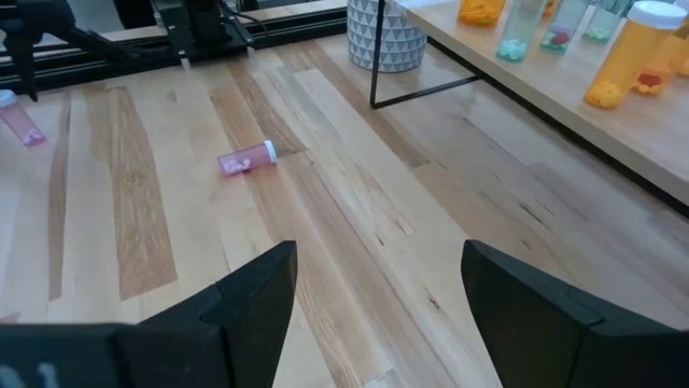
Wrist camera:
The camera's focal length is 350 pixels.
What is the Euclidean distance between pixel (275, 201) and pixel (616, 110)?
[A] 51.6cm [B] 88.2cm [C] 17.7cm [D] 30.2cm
[D]
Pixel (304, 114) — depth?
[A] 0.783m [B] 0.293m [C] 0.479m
[C]
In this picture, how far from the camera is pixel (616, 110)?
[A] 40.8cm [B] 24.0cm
[B]
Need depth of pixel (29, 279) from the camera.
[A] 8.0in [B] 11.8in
[B]
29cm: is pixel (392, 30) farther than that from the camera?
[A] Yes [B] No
[A]
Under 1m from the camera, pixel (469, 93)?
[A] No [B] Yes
[B]
